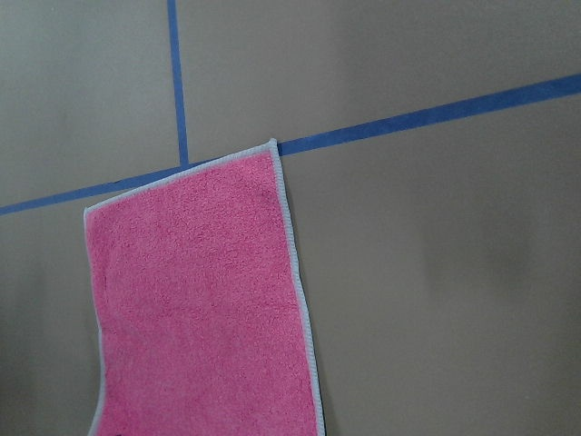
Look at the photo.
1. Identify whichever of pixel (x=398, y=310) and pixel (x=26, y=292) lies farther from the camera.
pixel (x=26, y=292)
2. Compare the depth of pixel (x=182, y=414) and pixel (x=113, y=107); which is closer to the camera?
pixel (x=182, y=414)
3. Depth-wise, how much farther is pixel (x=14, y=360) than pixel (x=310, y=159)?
21.3 centimetres
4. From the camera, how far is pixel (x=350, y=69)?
28.5 centimetres
